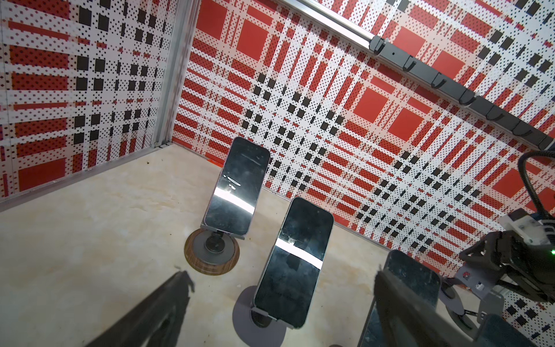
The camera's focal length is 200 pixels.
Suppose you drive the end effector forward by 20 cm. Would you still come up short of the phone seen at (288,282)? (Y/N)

N

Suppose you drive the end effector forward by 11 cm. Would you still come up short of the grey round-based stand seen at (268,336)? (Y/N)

N

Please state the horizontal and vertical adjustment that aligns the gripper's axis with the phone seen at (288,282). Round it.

right 1 cm; down 15 cm

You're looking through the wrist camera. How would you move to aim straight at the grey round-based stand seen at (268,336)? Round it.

left 1 cm; down 23 cm

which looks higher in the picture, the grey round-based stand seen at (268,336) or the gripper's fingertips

the gripper's fingertips

